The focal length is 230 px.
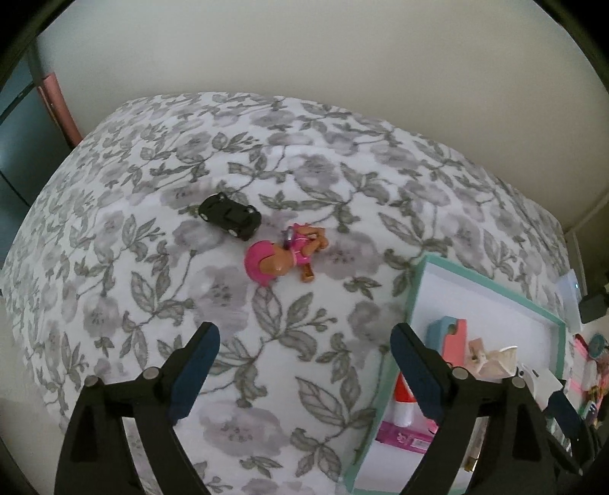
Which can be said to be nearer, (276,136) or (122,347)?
(122,347)

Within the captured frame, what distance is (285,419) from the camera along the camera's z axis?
6.72 inches

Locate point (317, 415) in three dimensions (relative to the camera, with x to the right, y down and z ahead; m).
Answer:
(0.012, 0.134, 0.173)

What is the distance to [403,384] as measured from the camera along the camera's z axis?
0.542ft

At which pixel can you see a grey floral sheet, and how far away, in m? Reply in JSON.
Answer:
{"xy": [267, 343], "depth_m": 0.200}

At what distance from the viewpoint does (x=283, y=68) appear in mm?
353

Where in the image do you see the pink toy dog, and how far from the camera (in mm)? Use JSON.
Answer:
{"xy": [284, 255], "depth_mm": 207}

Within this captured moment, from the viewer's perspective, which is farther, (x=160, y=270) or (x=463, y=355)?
(x=160, y=270)

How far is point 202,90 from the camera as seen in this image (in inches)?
16.90

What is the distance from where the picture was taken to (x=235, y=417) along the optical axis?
169 millimetres

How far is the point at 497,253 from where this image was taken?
0.791 feet

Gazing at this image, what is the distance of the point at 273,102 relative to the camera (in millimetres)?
373

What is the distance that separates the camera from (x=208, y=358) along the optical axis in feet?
0.30

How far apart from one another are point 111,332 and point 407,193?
0.40 m

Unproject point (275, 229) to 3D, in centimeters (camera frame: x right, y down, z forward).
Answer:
(-3.1, -3.5, 25.0)

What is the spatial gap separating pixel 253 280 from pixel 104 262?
0.22 metres

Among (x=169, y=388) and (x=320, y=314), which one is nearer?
(x=169, y=388)

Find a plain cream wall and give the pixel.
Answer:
[305, 50]

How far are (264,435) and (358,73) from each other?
542 millimetres

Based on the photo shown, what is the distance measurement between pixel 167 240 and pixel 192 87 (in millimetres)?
478
